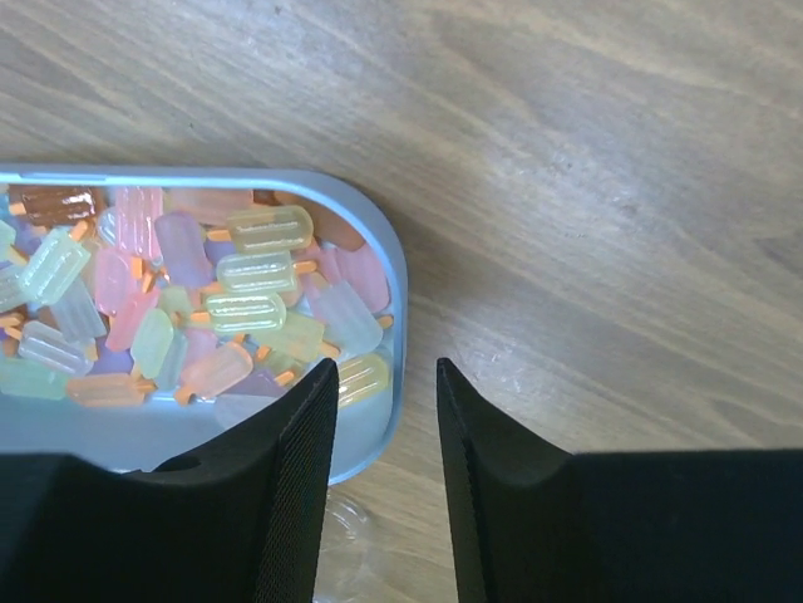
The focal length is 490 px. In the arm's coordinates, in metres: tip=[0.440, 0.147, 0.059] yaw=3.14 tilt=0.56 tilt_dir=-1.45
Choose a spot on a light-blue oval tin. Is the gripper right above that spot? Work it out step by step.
Light-blue oval tin: pixel (392, 270)
Going straight down, the gripper lands at: (388, 355)
Gap right in the image ≈ 0.002 m
Gap up in the image ≈ 0.028 m
Image right, in the arm's axes = (cos(yaw), sin(yaw)) = (cos(3.14), sin(3.14)) = (-1.000, 0.002)
Image up, in the arm's axes = (-sin(yaw), cos(yaw)) = (-0.002, -1.000)
Move = gap right × image right + gap up × image up = 0.002 × (-1.000, 0.002) + 0.028 × (-0.002, -1.000) = (-0.002, -0.028) m
Goal = tip + move = (0.440, 0.147) + (-0.002, -0.028) = (0.438, 0.119) m
Length of the move = √((-0.002)² + (-0.028)²) = 0.028 m
Lined up (within 0.02 m)? 0.028 ≥ 0.02, so no
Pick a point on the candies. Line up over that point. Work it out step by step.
Candies: pixel (239, 308)
Going straight down, the gripper lands at: (388, 355)
Gap right in the image ≈ -0.055 m
Gap up in the image ≈ 0.010 m
Image right, in the arm's axes = (cos(yaw), sin(yaw)) = (cos(3.14), sin(3.14)) = (-1.000, 0.002)
Image up, in the arm's axes = (-sin(yaw), cos(yaw)) = (-0.002, -1.000)
Move = gap right × image right + gap up × image up = -0.055 × (-1.000, 0.002) + 0.010 × (-0.002, -1.000) = (0.055, -0.010) m
Goal = tip + move = (0.440, 0.147) + (0.055, -0.010) = (0.495, 0.137) m
Length of the move = √(0.055² + (-0.010)²) = 0.056 m
Lined up before moving (within 0.02 m)? 0.056 ≥ 0.02, so no
